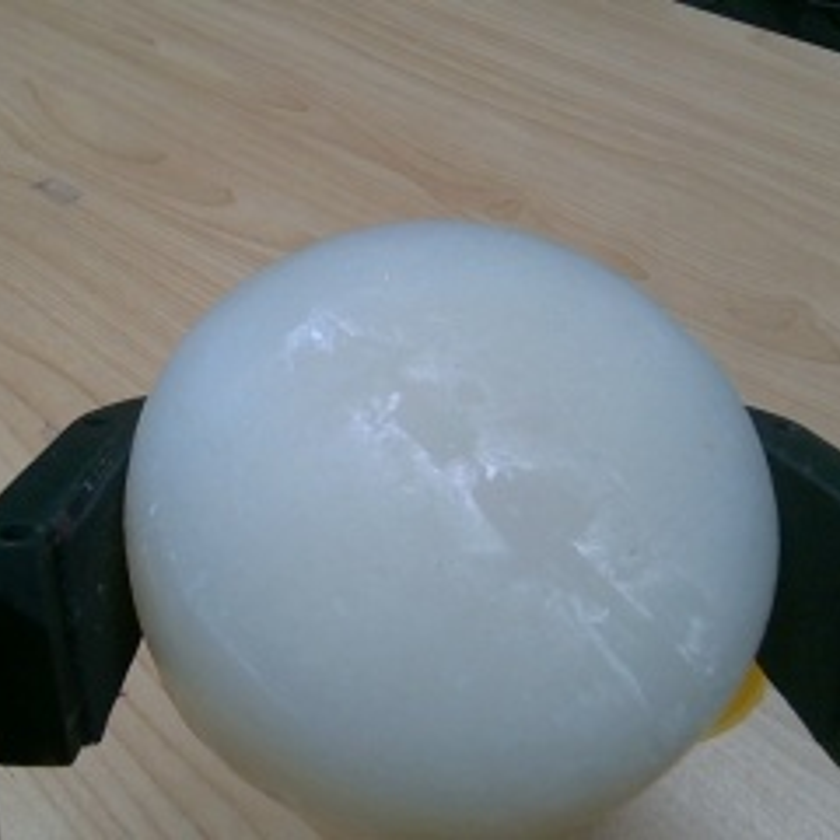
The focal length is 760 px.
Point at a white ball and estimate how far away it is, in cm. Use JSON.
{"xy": [453, 509], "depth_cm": 6.6}
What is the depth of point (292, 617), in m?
0.065
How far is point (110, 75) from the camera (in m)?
0.351
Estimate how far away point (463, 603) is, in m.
0.064
